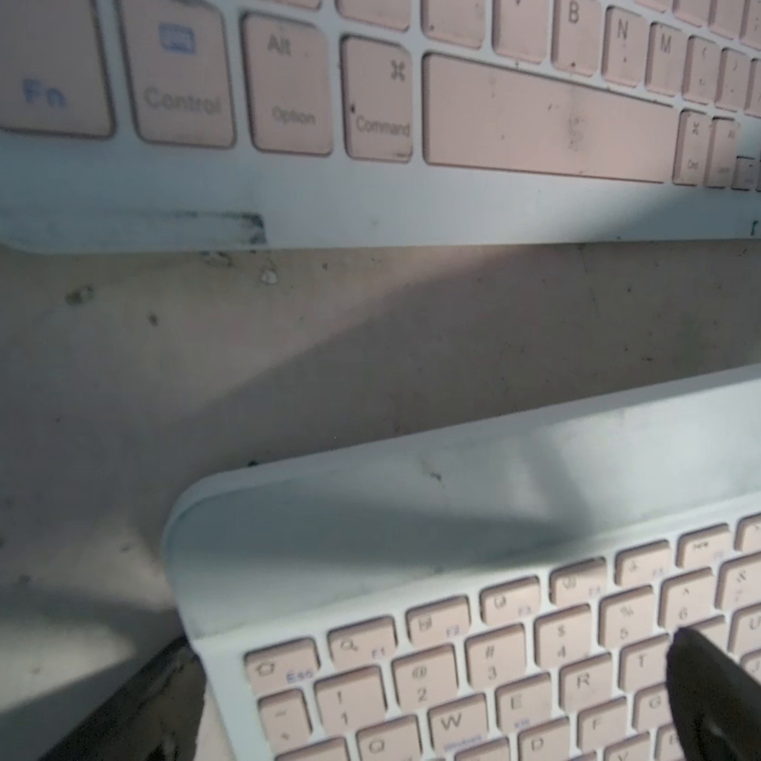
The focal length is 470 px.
Is the white keyboard near x=187, y=83 right of the gripper or left of it? left
The white keyboard near x=187, y=83: still ahead of the fingertips after they advance 3 cm in the direction they face? (yes/no) no
